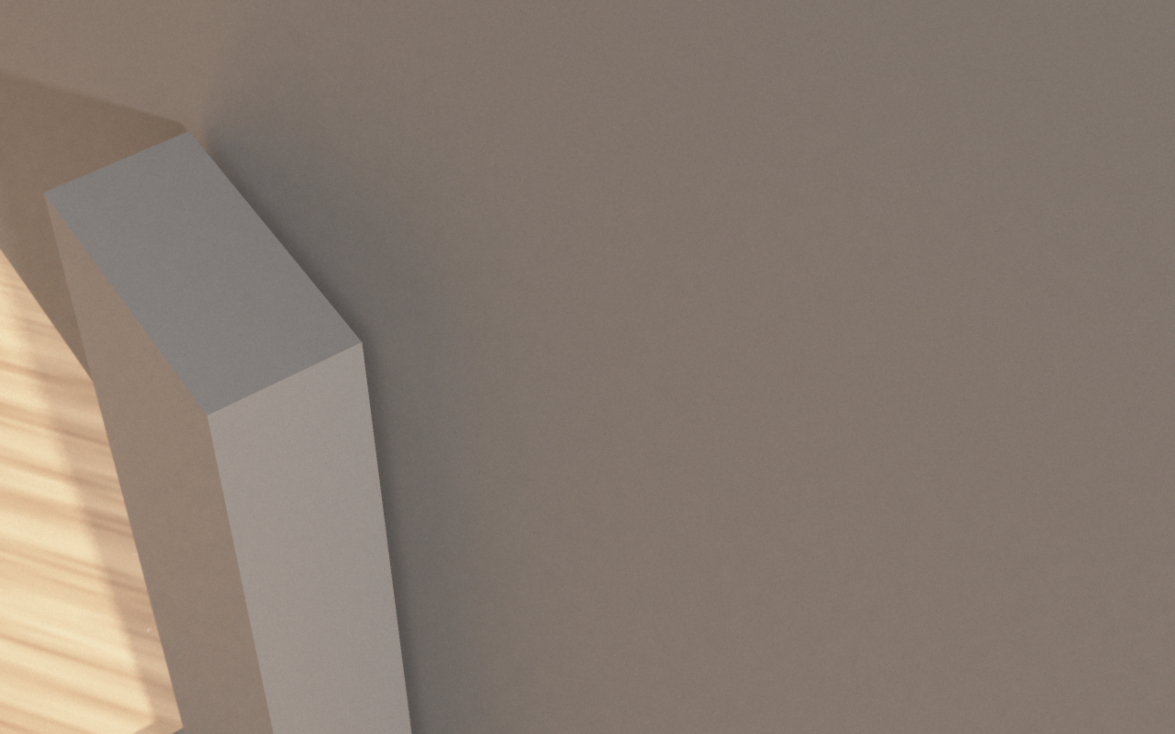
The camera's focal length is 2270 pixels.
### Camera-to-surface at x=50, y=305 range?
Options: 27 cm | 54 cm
54 cm

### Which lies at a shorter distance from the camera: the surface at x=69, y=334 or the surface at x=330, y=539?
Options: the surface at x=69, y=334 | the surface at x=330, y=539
the surface at x=330, y=539

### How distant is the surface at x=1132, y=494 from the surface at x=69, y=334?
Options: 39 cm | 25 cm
39 cm

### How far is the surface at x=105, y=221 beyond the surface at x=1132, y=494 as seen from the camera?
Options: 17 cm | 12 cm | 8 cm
17 cm

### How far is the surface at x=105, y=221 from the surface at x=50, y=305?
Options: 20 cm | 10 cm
20 cm

